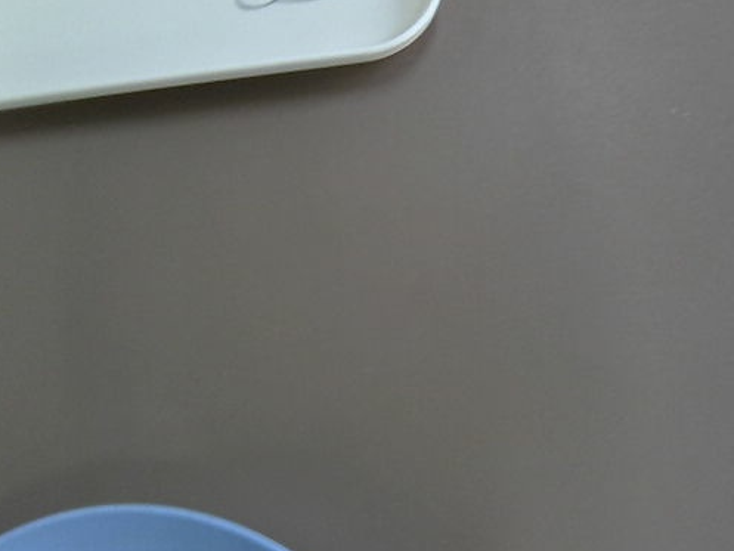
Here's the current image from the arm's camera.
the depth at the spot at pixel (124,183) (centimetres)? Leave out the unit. 29.3
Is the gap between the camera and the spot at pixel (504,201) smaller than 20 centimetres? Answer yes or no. no
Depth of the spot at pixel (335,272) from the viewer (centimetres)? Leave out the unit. 27.6
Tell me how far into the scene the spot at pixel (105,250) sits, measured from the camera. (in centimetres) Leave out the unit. 28.9
